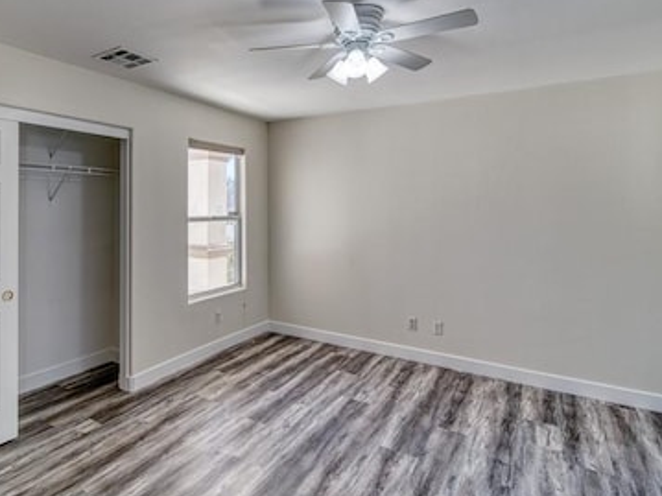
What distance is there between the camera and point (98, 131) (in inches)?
118

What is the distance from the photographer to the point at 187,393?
3.50m

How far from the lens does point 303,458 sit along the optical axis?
2.80m

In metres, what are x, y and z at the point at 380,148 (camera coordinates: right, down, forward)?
(0.45, -1.04, 4.54)

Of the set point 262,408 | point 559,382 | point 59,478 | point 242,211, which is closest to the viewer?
point 59,478

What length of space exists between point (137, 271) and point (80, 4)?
215cm

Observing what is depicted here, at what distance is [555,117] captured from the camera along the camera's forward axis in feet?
12.8

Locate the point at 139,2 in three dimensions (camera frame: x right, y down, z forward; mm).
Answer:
(-950, -1209, 1889)

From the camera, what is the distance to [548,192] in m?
4.00

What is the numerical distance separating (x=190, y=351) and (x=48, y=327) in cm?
129

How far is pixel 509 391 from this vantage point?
13.3 ft

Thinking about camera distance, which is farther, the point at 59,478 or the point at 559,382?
the point at 559,382

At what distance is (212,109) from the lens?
13.6 feet

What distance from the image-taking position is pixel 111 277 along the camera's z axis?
13.1ft

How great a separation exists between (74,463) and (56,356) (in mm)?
1427

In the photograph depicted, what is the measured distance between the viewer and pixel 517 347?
13.9 feet

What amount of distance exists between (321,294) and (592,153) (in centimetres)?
278

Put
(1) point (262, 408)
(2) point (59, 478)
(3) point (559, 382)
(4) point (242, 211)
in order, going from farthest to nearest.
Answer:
(4) point (242, 211), (3) point (559, 382), (1) point (262, 408), (2) point (59, 478)

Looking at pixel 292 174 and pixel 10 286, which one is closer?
pixel 10 286

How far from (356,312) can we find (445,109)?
7.31 ft

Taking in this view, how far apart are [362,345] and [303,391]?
126 cm

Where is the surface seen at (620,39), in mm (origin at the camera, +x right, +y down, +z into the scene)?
(1693, -1282, 2883)

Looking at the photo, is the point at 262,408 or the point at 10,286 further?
the point at 262,408
